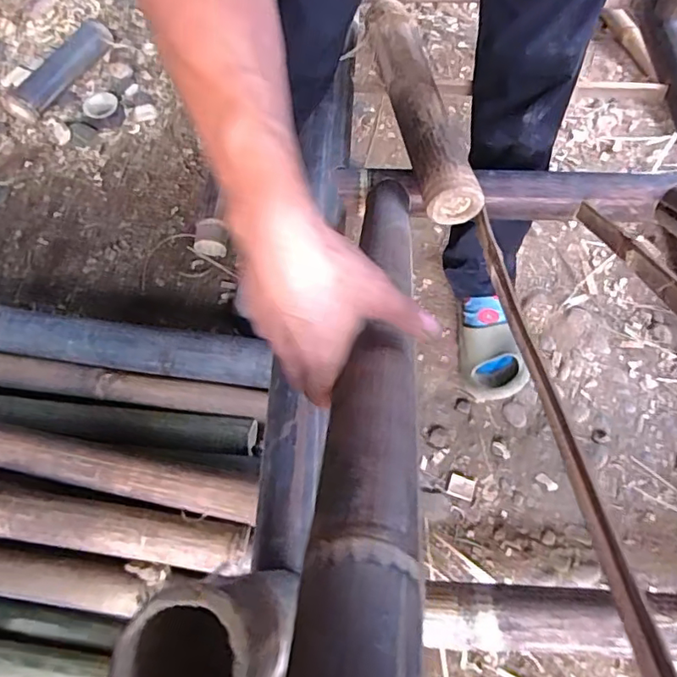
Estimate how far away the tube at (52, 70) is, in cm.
118.8
